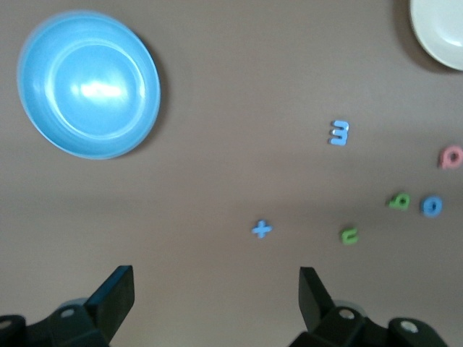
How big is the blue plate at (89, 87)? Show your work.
Actual span ~ 19.9 cm
Edges: (41, 133), (137, 36)
Span in the image = sqrt((137 - 41)**2 + (133 - 36)**2) = 136 px
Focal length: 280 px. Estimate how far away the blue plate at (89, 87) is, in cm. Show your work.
Distance from the camera = focal length * actual span / span in the image = 280 * 19.9 / 136 = 41.0 cm
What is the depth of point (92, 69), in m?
0.407
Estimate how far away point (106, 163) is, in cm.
43.9
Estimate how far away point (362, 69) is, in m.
0.420
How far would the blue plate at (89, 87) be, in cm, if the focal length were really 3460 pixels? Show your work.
Distance from the camera = focal length * actual span / span in the image = 3460 * 19.9 / 136 = 506.3 cm
